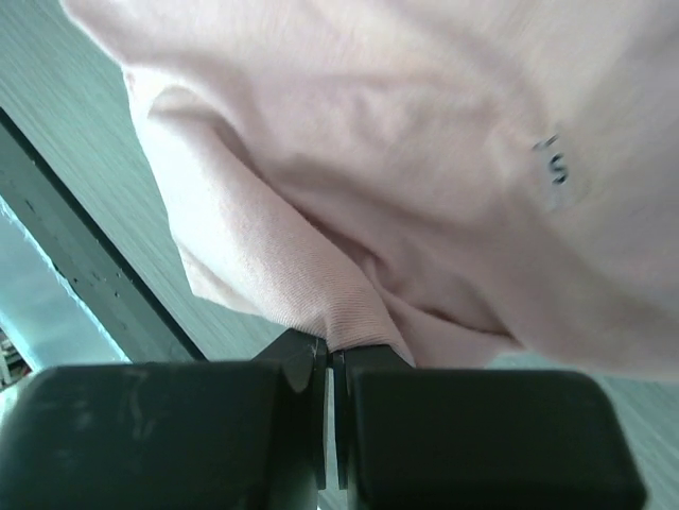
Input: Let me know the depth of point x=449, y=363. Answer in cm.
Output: I'd estimate 14.9 centimetres.
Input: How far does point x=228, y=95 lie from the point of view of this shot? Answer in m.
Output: 0.165 metres from the camera.
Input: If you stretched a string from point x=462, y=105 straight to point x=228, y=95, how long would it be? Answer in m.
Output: It comes to 0.094 metres.
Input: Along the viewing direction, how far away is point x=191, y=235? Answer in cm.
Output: Looks like 17.4 centimetres.
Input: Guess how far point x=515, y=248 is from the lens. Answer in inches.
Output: Maybe 4.9 inches.
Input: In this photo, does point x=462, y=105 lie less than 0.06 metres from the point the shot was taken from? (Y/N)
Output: N.
